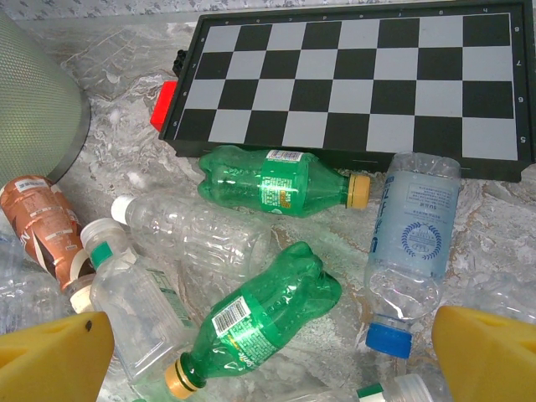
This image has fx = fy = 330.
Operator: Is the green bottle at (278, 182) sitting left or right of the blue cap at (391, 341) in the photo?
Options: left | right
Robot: left
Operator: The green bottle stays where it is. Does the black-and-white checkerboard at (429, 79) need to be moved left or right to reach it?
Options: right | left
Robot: left
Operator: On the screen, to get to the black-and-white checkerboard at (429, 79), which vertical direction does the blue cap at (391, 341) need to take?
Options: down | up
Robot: up
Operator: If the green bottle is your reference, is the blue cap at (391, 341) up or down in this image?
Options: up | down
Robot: down
